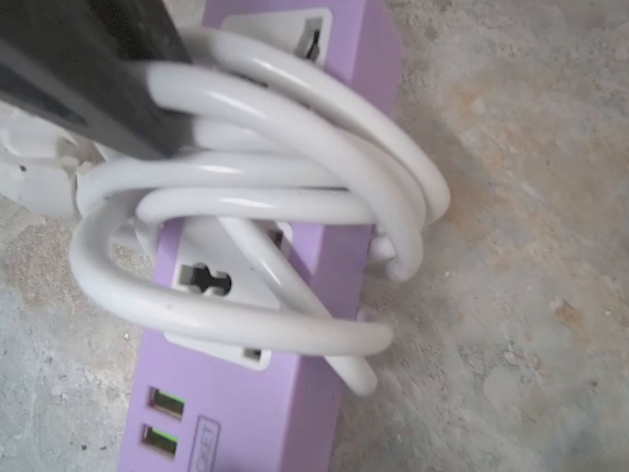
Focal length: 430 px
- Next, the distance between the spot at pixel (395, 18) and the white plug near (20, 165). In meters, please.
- 0.147 m
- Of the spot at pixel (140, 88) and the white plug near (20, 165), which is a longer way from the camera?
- the white plug near (20, 165)
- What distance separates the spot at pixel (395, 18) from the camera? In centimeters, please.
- 18.4 cm
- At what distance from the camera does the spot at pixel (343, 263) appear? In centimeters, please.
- 11.1 cm
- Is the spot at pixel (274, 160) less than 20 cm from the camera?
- yes
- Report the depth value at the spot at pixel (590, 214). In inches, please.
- 5.9 in
